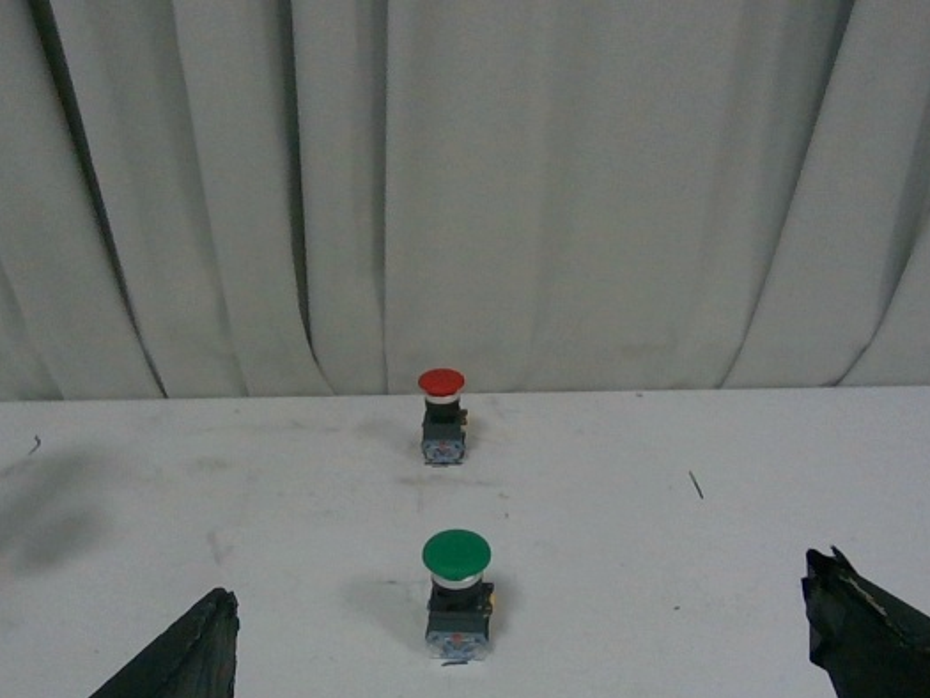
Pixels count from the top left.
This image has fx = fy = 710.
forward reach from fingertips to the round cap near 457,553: 0.233 m
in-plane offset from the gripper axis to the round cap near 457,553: 0.001 m to the right / 0.187 m down
